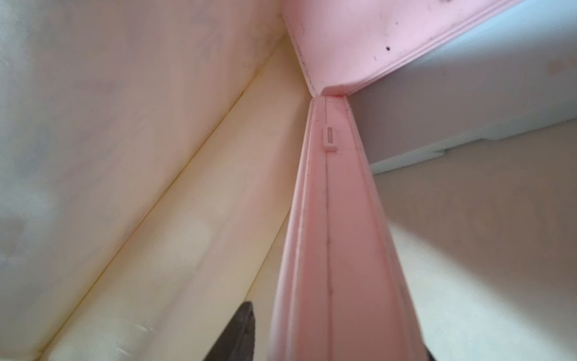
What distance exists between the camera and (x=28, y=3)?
0.291 ft

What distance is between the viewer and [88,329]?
15.5 cm

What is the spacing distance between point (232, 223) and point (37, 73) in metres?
0.13

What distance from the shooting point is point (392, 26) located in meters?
0.12

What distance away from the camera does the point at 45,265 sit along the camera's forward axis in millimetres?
137

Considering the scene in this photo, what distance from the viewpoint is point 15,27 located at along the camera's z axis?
0.09 meters

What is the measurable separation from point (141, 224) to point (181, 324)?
58 millimetres

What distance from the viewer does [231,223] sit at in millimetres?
202

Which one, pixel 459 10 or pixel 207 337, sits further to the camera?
pixel 207 337

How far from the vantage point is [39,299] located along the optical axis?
0.467 feet

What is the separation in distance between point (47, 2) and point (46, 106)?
3.2cm

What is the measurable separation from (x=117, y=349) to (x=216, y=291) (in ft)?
0.18

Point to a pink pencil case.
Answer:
(329, 236)

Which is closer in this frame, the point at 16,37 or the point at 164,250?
the point at 16,37

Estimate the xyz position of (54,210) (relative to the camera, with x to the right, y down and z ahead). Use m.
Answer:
(-0.095, 0.011, 0.130)

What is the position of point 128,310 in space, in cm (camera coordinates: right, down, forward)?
(-8.0, 6.0, 16.2)

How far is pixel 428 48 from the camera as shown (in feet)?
0.35

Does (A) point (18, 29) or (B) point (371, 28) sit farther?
(B) point (371, 28)
